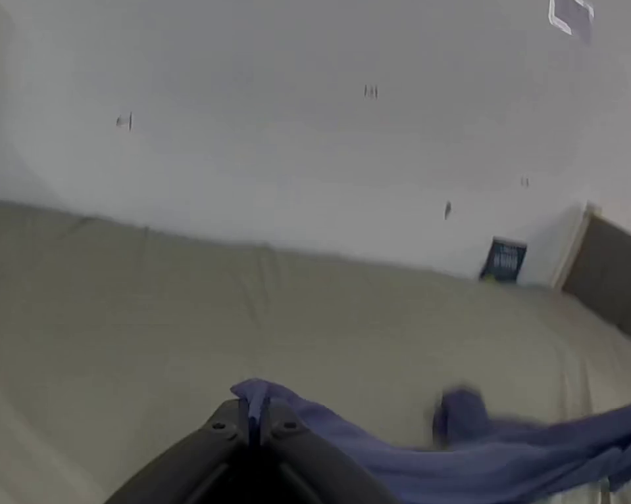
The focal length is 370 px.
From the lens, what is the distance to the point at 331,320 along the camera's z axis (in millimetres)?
691

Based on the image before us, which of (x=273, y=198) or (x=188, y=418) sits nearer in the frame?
(x=188, y=418)

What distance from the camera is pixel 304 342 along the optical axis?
60.4cm

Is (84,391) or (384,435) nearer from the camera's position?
(84,391)

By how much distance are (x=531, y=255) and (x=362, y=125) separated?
0.84 meters

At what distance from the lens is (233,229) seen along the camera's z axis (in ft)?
3.54

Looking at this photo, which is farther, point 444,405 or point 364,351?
point 364,351

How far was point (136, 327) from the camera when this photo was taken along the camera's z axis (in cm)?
51.7

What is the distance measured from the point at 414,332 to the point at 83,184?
97.1 centimetres

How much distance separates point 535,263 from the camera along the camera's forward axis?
1321mm

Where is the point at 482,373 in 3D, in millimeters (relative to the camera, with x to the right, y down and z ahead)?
(312, 221, 631)

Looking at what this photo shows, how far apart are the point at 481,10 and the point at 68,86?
1244 mm

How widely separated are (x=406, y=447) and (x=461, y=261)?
933 mm

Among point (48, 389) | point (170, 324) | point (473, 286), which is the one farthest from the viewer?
point (473, 286)

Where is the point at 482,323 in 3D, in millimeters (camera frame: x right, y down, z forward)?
(392, 165, 818)

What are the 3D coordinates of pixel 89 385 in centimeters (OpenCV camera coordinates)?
(-27.3, 17.0, 38.5)

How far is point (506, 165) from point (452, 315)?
2.038 ft

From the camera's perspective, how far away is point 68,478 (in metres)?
0.27

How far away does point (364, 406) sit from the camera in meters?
0.50

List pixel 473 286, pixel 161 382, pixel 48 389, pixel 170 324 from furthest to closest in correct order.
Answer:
1. pixel 473 286
2. pixel 170 324
3. pixel 161 382
4. pixel 48 389

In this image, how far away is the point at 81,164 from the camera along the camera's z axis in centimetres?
91.9

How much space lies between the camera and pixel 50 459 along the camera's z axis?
0.28 meters

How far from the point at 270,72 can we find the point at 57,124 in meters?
0.63
